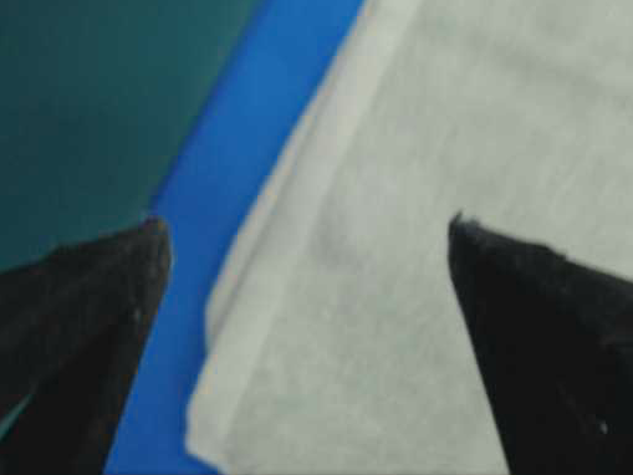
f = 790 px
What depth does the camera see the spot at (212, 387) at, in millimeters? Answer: 280
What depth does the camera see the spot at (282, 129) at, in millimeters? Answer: 287
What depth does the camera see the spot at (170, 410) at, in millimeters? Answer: 286
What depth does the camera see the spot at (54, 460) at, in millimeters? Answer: 124
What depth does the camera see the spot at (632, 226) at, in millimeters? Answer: 269
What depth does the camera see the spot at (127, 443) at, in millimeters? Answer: 286
